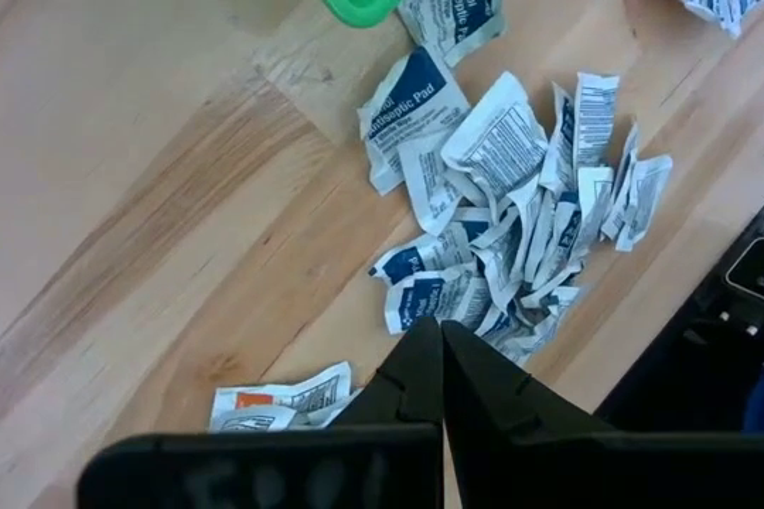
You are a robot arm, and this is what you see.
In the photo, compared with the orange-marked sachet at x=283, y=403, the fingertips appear higher.
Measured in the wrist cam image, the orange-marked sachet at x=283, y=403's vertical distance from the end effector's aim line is 7.3 centimetres down.
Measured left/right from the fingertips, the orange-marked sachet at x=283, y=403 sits 6.2 centimetres to the left.
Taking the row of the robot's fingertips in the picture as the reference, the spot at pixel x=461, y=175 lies above it.
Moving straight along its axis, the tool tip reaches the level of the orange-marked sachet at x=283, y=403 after 7.0 centimetres.
